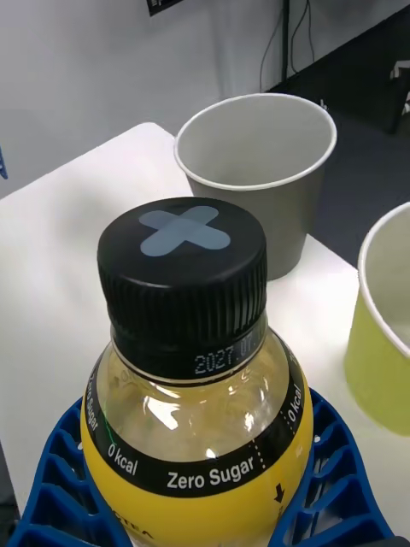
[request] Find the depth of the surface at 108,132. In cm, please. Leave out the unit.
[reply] 180.5
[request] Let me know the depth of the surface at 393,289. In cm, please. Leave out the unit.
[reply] 41.4
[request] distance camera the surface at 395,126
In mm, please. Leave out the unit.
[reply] 1879
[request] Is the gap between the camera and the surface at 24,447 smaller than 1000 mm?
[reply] Yep
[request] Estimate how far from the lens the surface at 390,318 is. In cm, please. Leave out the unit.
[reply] 46.6
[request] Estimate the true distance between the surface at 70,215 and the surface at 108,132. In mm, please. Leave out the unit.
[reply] 1232
